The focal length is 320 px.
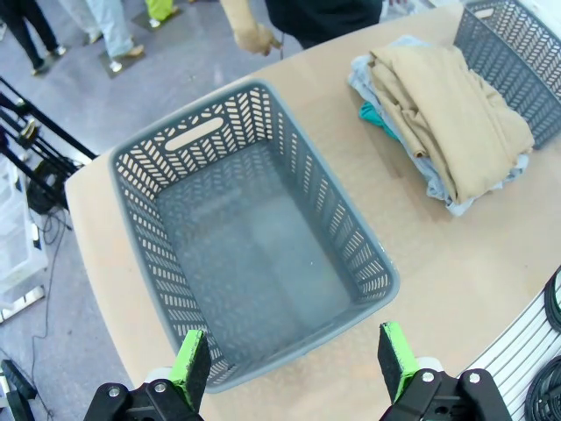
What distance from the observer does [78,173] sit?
1.615 feet

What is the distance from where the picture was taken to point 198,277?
1.374ft

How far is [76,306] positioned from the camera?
1254mm

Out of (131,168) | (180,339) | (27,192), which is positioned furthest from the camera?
(27,192)

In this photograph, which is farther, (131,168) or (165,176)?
(165,176)

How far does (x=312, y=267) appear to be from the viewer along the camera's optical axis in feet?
1.366

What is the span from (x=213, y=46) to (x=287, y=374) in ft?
6.160

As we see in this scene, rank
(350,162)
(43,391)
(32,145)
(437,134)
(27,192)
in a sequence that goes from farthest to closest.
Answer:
(27,192)
(43,391)
(32,145)
(350,162)
(437,134)

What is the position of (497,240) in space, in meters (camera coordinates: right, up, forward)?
(0.335, -0.043, 0.411)

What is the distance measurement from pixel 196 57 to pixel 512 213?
181.9cm

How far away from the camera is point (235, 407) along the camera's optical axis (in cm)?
36.1

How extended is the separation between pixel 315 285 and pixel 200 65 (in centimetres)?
167.4

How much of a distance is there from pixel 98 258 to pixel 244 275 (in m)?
0.236

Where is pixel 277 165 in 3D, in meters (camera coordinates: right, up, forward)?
(-0.004, 0.071, 0.468)

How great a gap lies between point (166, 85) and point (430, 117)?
5.419 ft

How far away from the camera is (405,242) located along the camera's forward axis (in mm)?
422

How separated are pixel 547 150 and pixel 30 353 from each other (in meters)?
2.152

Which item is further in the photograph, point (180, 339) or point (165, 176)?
point (165, 176)

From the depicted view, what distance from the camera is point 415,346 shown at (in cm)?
37.4

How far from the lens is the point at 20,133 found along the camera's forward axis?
0.801 metres

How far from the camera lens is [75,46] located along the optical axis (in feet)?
6.283

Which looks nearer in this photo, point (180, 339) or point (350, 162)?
point (180, 339)

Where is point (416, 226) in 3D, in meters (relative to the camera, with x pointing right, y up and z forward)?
(0.196, -0.019, 0.428)
